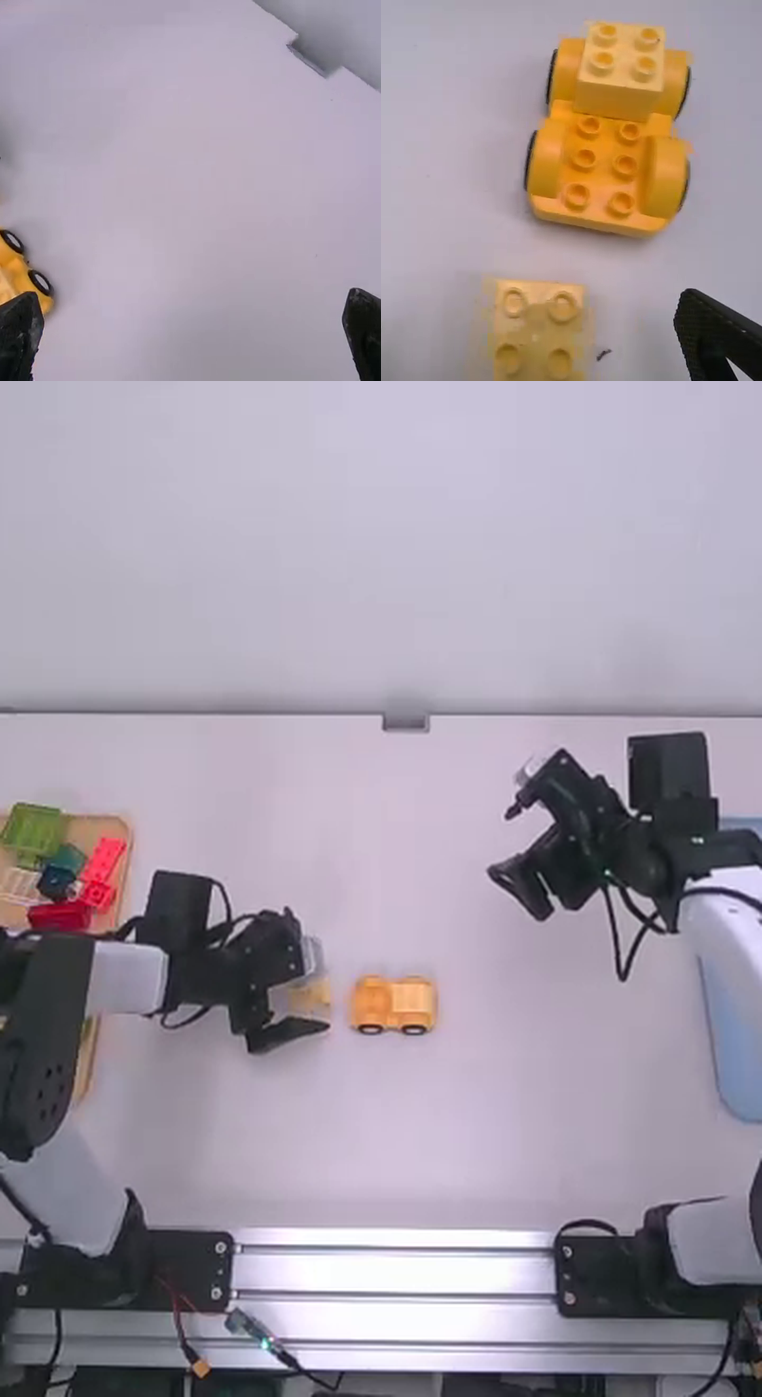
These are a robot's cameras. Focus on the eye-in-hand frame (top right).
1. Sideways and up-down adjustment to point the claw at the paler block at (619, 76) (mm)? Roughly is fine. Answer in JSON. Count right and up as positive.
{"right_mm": 35, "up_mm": 61}
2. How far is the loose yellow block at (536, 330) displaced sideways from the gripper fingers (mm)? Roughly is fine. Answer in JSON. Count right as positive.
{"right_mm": 3}
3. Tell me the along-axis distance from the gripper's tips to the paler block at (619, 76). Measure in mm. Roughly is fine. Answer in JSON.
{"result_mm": 57}
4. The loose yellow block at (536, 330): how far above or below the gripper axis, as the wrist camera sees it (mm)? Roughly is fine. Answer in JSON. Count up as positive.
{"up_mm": -12}
